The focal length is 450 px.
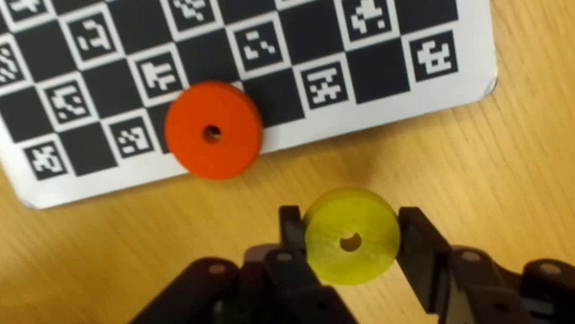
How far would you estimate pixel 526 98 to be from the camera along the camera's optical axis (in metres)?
0.190

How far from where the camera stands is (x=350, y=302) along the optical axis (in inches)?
8.58

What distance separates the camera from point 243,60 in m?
0.169

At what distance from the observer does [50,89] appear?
0.176 metres

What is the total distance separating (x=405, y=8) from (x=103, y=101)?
11.9cm

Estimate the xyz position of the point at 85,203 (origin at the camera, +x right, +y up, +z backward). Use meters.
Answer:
(-0.091, -0.019, -0.201)

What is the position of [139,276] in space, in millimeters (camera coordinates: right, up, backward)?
(-71, -55, -212)

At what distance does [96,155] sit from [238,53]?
73 mm

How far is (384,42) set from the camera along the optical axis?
16.5 centimetres

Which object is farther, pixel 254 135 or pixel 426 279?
pixel 254 135

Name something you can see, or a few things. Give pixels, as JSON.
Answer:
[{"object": "yellow ring", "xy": [351, 267]}, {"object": "orange-red ring", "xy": [214, 131]}]

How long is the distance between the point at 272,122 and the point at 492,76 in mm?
82

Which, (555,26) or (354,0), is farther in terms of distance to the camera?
(555,26)

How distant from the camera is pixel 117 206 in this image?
20.1cm

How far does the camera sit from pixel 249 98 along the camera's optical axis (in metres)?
0.169

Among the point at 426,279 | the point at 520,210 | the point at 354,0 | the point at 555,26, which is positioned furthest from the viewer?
the point at 520,210

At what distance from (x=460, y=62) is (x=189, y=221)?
0.425 feet

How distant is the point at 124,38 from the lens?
169mm
